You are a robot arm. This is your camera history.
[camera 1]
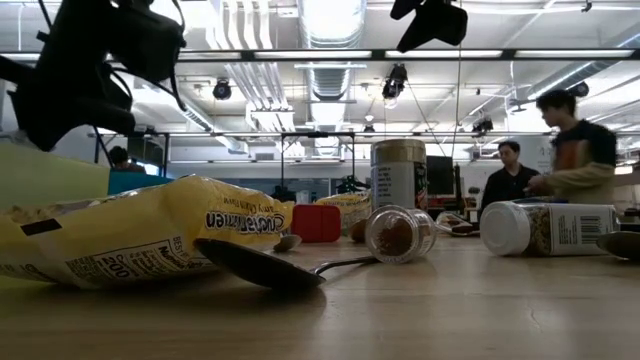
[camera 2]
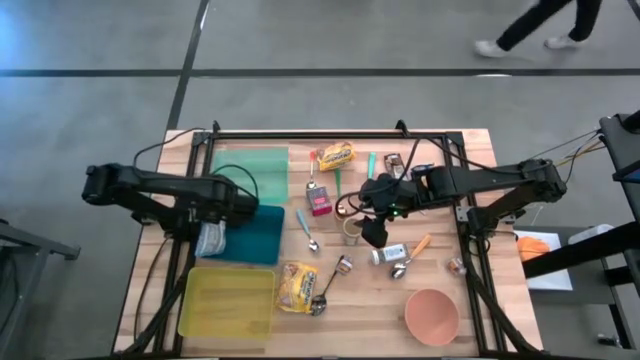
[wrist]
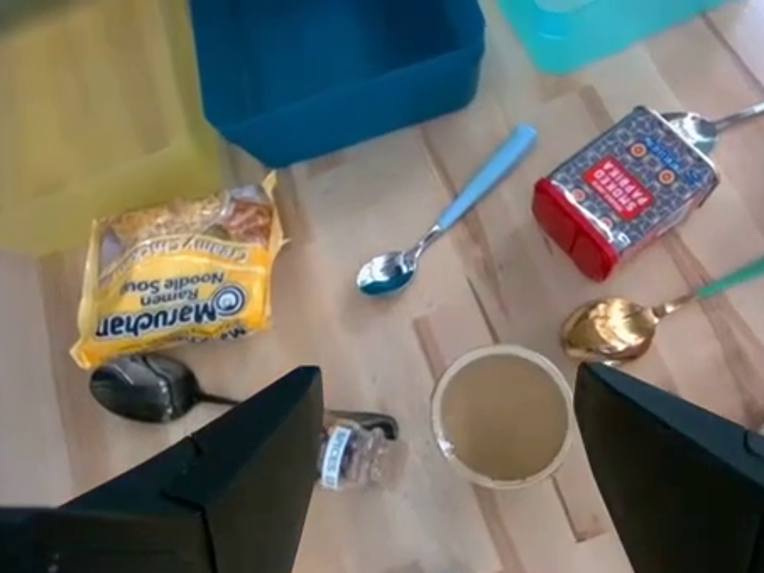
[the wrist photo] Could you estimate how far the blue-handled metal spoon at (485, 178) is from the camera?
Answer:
36.2 centimetres
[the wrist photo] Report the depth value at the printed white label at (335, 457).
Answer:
30.2 centimetres
